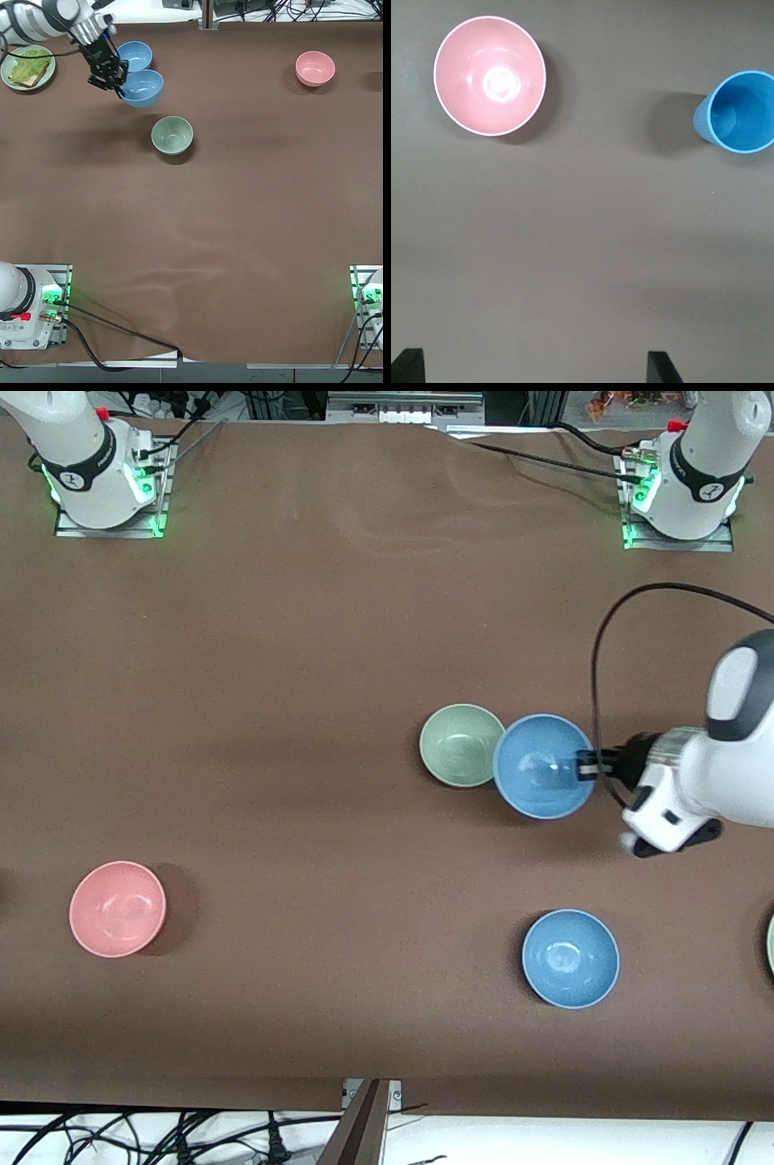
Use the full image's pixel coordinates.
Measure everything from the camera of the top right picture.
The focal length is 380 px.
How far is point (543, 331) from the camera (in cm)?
56.2
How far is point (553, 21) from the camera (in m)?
0.481
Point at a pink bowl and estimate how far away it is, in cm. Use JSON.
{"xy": [490, 75], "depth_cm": 49.6}
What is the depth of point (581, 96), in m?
0.496
